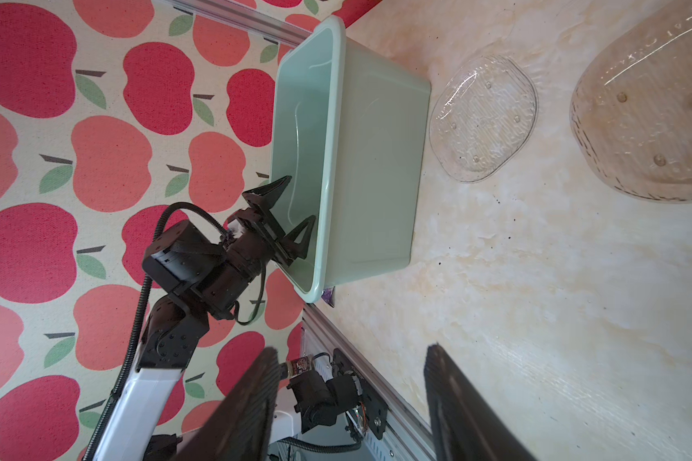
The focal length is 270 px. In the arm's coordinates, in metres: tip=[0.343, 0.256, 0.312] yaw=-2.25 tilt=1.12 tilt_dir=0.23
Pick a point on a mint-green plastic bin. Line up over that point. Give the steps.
Mint-green plastic bin: pixel (350, 115)
Spot straight below the gripper: (622, 282)
Gap right in the image ≈ -0.202 m
Gap up in the image ≈ 0.187 m
Image right, in the arm's axes = (cos(yaw), sin(yaw)) = (cos(-2.25), sin(-2.25)) = (-0.628, -0.778)
Image up, in the arm's axes = (-sin(yaw), cos(yaw)) = (0.778, -0.628)
Move = gap right × image right + gap up × image up = -0.202 × (-0.628, -0.778) + 0.187 × (0.778, -0.628) = (0.272, 0.040) m
New position = tip + move = (0.343, 0.256) + (0.272, 0.040) = (0.615, 0.296) m
Length of the move = √(0.272² + 0.040²) = 0.275 m
Lined up already (within 0.02 m)? 0.275 ≥ 0.02, so no
